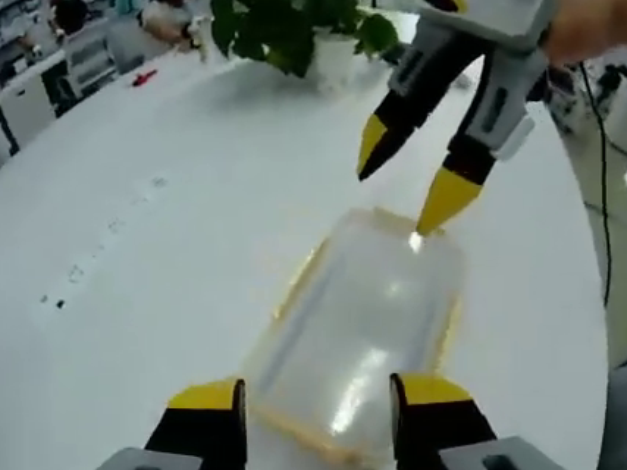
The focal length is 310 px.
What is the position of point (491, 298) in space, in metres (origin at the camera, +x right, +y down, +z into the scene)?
(0.175, 0.064, 0.269)

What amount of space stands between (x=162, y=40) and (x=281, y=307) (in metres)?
1.28

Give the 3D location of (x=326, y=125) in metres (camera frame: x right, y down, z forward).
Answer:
(0.020, -0.172, 0.469)

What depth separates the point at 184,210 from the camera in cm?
35.0

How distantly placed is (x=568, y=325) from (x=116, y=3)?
166.83 inches

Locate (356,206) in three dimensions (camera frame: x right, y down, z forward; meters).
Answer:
(0.048, -0.033, 0.353)

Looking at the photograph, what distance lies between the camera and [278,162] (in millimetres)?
406

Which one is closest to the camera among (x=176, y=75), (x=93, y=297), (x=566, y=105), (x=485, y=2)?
(x=485, y=2)

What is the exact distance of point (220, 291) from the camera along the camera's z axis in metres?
0.28

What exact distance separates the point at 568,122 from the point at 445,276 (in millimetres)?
3328

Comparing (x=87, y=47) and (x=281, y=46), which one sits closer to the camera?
(x=281, y=46)

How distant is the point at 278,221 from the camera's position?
13.30 inches

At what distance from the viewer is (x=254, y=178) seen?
0.39m

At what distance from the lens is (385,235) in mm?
323

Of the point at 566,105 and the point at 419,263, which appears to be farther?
the point at 566,105

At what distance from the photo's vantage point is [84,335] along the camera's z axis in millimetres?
240

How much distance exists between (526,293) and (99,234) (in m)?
0.50

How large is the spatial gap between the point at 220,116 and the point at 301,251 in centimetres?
32.8

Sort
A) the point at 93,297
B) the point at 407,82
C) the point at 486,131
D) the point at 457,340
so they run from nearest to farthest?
the point at 486,131 → the point at 407,82 → the point at 457,340 → the point at 93,297

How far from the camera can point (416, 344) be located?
0.24m

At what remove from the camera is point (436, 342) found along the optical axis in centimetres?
24.4

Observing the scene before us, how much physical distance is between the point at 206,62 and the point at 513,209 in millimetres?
766

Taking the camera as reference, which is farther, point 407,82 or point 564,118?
point 564,118
